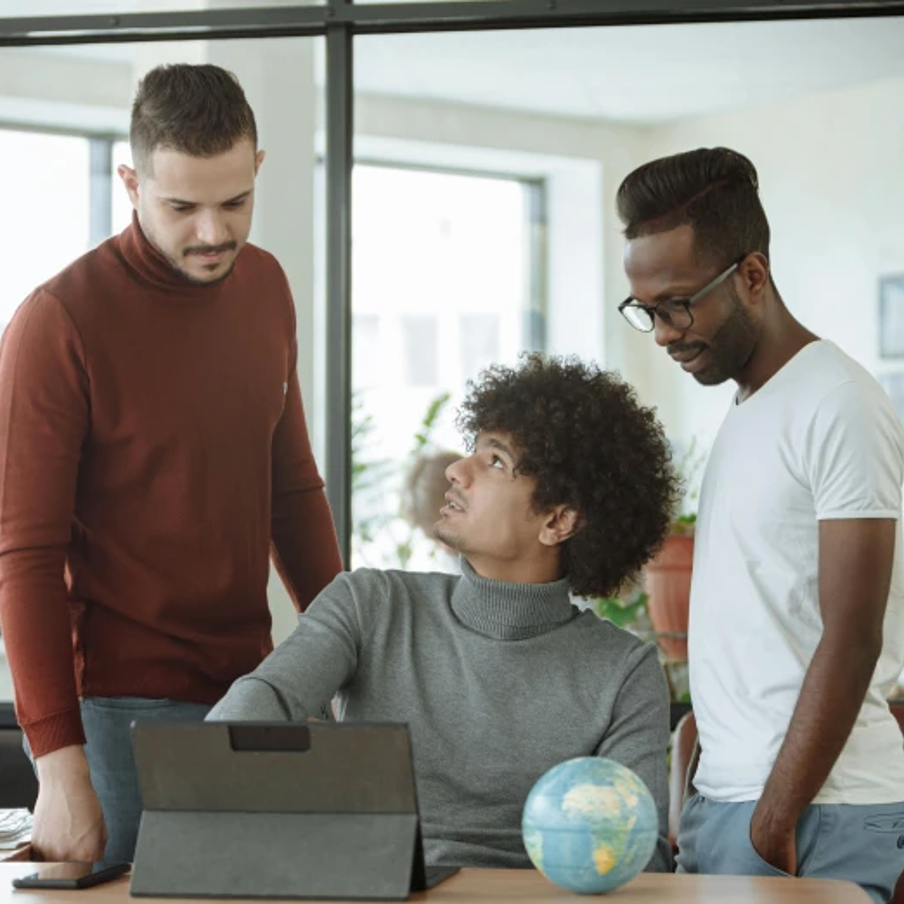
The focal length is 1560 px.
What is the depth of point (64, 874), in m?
1.75
